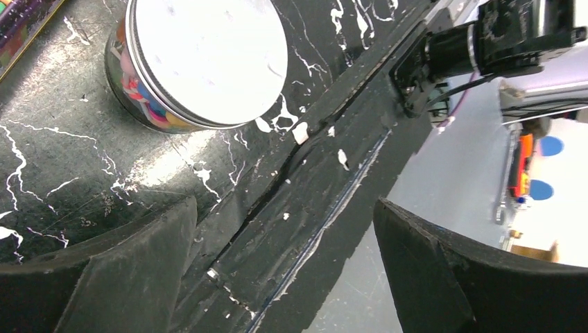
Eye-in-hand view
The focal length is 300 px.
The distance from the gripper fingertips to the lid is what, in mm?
82 millimeters
